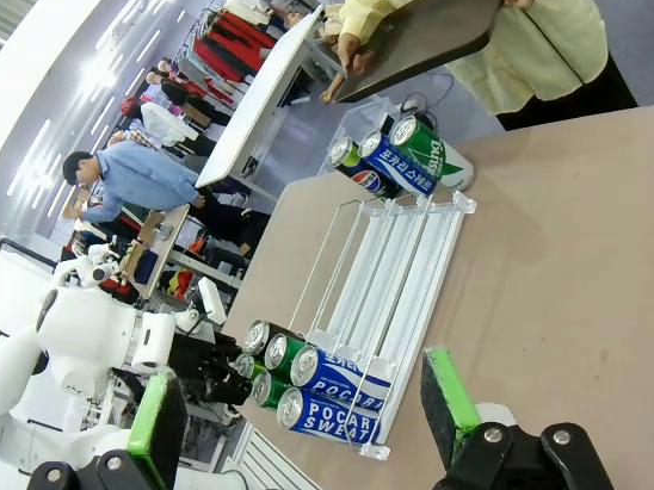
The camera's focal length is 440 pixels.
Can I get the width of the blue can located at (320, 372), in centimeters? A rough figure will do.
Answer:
5 centimeters.
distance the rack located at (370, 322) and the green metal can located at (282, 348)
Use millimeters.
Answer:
158 millimeters.
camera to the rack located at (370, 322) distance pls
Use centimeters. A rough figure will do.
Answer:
66 centimeters.
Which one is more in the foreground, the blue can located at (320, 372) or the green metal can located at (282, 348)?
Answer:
The blue can.
